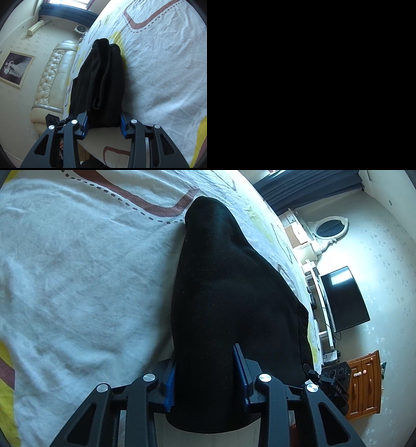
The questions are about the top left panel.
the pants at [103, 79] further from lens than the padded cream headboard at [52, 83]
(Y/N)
N
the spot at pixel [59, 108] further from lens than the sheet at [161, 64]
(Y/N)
Y
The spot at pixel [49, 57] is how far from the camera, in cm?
142.1 centimetres
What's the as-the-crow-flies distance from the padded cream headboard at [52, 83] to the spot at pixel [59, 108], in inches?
16.6 inches
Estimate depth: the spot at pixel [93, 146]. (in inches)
7.3 inches
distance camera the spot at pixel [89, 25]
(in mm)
2222 millimetres
